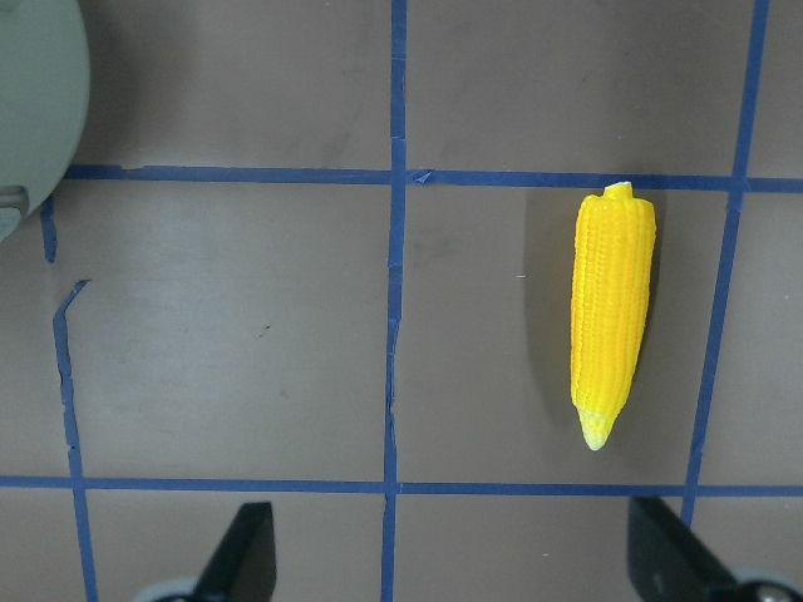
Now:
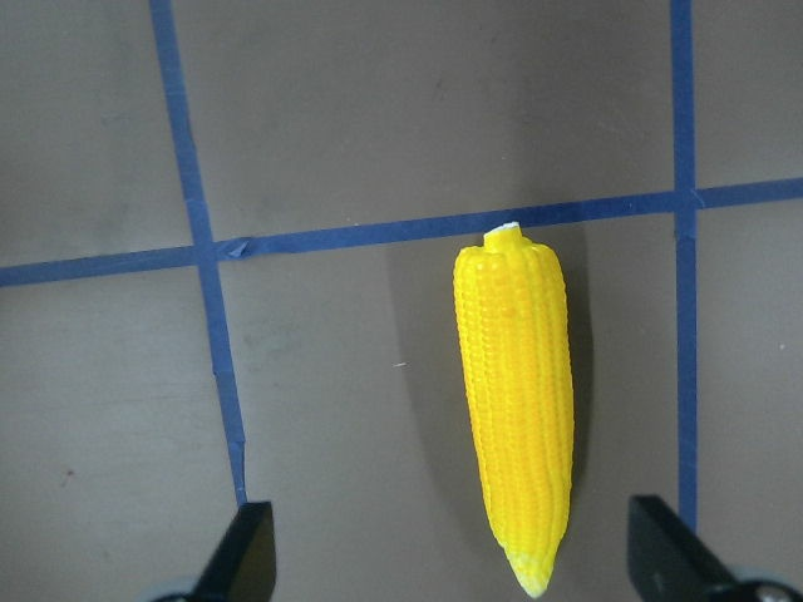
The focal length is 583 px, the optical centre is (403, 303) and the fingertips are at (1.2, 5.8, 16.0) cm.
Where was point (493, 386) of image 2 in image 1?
[599, 290]
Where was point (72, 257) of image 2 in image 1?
[302, 167]
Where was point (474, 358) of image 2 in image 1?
[589, 270]
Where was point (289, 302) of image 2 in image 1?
[451, 220]
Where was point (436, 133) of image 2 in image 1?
[576, 113]
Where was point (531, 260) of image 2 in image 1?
[640, 207]
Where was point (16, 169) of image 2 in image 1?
[275, 98]
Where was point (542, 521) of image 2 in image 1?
[615, 389]
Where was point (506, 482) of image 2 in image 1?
[596, 359]
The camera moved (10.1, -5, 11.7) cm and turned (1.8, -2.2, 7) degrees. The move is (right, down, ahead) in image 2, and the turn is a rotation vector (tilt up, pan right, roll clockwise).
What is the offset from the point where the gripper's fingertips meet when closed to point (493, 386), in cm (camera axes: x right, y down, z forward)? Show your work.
Same point in image 1: (599, 290)
Lens distortion: small
With the camera's turn undone = (599, 290) rotated by (-1.8, 2.2, -7) degrees = (622, 283)
Disparity in x = 622 − 493 = 129 px
Pixels from centre = 622 − 403 = 219 px
Depth = (focal length × move right − pixels from centre × move ahead) ÷ disparity = (583 × 10.1 − 219 × 11.7) ÷ 129 = (5888.3 − 2562.3) ÷ 129 = 3326 ÷ 129 = 25.8 cm
Right of the camera = (x − centre x) × depth ÷ focal length = (493 − 403) × 25.8 ÷ 583 = 4.0 cm
Down from the camera = (y − centre y) × depth ÷ focal length = (386 − 303) × 25.8 ÷ 583 = 3.7 cm
From the fingertips = (right, down, depth) − fingertips = (4.0, 3.7, 25.8) − (1.2, 5.8, 16.0) = (2.8, -2.1, 9.8) cm
Between the fingers? no
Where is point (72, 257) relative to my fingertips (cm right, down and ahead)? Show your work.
Same point in image 1: (302, 167)
Lens distortion: small
With the camera's turn undone = (302, 167) rotated by (-1.8, 2.2, -7) degrees = (311, 199)
Disparity in x = 311 − 72 = 239 px
Pixels from centre = 311 − 403 = -92 px
Depth = (focal length × move right − pixels from centre × move ahead) ÷ disparity = (583 × 10.1 − (-92) × 11.7) ÷ 239 = (5888.3 − (-1076.4)) ÷ 239 = 6964.7 ÷ 239 = 29.1 cm
Right of the camera = (x − centre x) × depth ÷ focal length = (72 − 403) × 29.1 ÷ 583 = -16.5 cm
Down from the camera = (y − centre y) × depth ÷ focal length = (257 − 303) × 29.1 ÷ 583 = -2.3 cm
From the fingertips = (right, down, depth) − fingertips = (-16.5, -2.3, 29.1) − (1.2, 5.8, 16.0) = (-17.7, -8.1, 13.1) cm
Between the fingers? no
